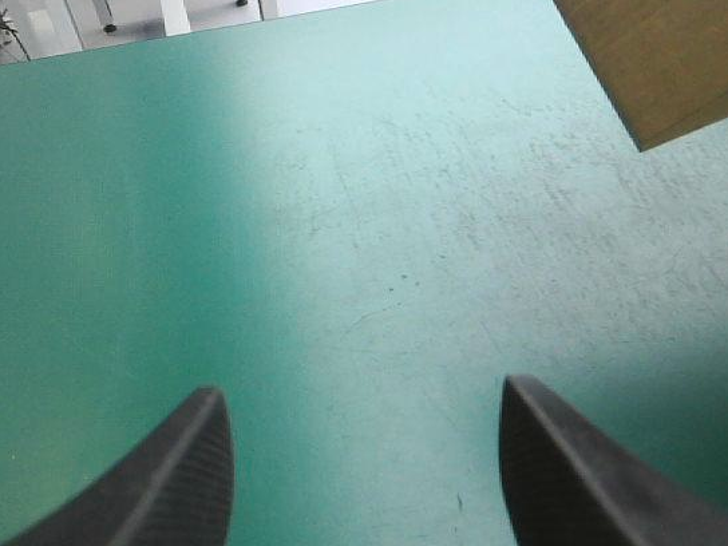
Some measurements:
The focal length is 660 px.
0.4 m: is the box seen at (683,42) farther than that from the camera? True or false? False.
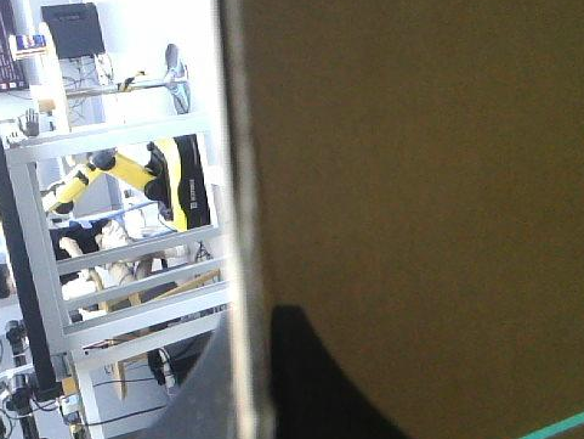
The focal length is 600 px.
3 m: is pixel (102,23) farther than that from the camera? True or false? True.
